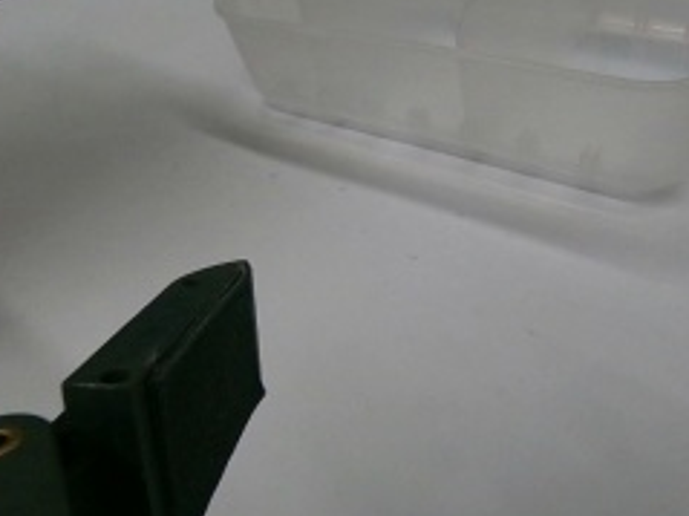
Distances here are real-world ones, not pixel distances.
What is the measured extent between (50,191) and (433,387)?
217mm

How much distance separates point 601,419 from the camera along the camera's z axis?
16.1cm

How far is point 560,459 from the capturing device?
0.514ft

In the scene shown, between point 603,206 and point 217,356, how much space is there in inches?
6.93

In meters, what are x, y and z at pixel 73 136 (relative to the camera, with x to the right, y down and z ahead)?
(-0.138, -0.062, 0.346)

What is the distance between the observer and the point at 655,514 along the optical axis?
14.1 cm

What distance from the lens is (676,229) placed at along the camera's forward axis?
8.05 inches

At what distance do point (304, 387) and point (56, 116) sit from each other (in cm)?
25.6

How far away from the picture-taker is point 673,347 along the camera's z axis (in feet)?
0.563

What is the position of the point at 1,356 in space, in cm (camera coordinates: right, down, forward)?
(-11.9, 3.5, 23.5)

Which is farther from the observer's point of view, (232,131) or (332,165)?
(232,131)

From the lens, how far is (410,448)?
0.558 ft

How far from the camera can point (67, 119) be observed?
363mm

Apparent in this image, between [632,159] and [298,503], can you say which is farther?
[632,159]

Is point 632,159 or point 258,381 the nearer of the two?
point 258,381

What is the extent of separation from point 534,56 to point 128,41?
0.909ft

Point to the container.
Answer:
(497, 53)

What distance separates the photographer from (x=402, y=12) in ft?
1.015
